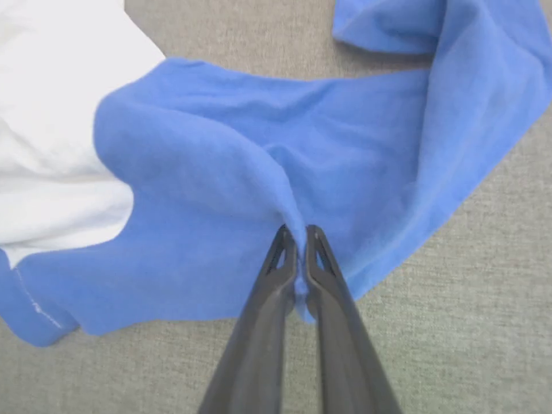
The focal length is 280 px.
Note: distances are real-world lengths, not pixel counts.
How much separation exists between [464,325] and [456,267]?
2.4cm

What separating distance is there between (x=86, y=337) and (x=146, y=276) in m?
0.050

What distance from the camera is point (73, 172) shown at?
14.9 centimetres

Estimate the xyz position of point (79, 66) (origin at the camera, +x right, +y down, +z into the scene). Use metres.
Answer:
(-0.112, -0.080, 0.162)

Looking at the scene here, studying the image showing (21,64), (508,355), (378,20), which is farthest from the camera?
(21,64)

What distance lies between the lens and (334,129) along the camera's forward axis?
137mm

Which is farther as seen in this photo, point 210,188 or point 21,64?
point 21,64

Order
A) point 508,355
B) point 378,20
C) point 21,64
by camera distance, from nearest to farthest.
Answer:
point 508,355 → point 378,20 → point 21,64

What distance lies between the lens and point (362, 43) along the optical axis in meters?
0.140

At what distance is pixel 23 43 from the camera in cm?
16.0

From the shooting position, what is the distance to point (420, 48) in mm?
135

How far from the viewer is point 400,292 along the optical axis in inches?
4.91

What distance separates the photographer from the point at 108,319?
0.466 feet

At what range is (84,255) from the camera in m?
0.146

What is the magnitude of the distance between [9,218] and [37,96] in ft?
0.217

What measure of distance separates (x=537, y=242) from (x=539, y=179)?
0.029 meters

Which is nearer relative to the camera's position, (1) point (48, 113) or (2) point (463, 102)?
(2) point (463, 102)

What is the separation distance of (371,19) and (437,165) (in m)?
0.080

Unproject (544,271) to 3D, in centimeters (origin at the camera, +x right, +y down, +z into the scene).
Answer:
(11.3, 2.7, 11.1)

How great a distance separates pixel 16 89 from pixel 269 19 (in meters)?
0.143

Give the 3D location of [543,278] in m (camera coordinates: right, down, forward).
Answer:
(0.112, 0.030, 0.111)

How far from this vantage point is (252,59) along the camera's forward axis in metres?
0.150

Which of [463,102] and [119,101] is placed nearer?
[463,102]
